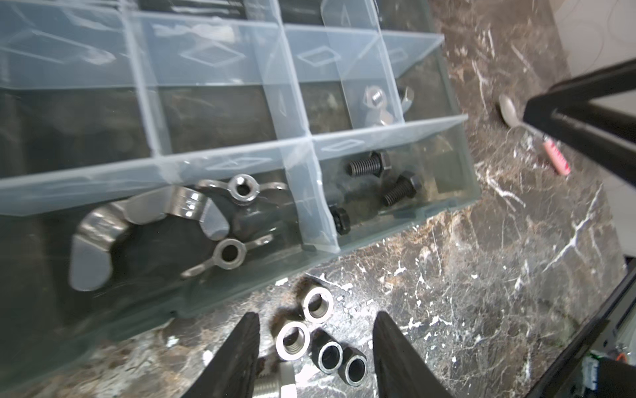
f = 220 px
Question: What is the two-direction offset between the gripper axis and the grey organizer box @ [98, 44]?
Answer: left 0.104 m; up 0.101 m

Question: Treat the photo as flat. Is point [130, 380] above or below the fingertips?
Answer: below

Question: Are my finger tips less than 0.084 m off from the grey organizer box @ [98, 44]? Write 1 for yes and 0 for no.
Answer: 0

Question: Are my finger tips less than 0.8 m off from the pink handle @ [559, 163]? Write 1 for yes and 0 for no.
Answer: 1

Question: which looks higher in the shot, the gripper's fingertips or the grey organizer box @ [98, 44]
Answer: the grey organizer box @ [98, 44]

